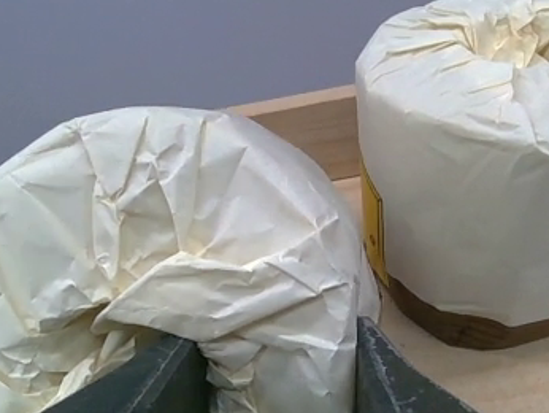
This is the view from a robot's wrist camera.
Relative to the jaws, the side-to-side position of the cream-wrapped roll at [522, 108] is 7.2 cm to the right.
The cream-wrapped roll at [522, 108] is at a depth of 18.8 cm.
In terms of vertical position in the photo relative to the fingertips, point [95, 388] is further down.
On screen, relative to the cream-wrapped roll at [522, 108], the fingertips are lower.
